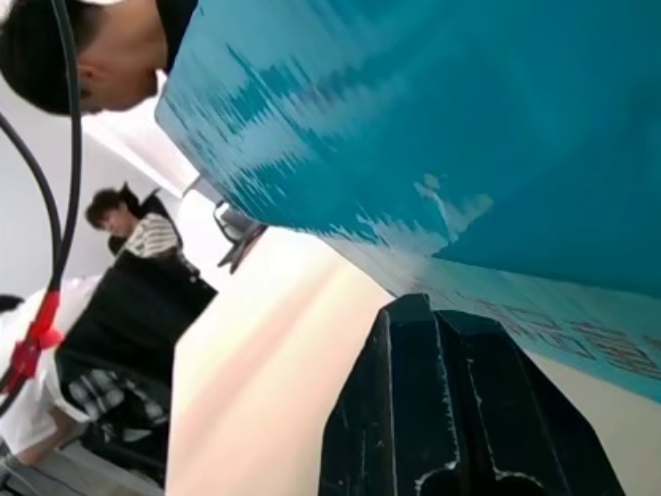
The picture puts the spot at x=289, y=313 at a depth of 44 centimeters.
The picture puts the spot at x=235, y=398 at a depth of 42 centimeters.
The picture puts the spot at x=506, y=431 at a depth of 6 centimeters.
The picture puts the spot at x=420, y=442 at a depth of 6 centimeters.
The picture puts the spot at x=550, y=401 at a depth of 7 centimeters.
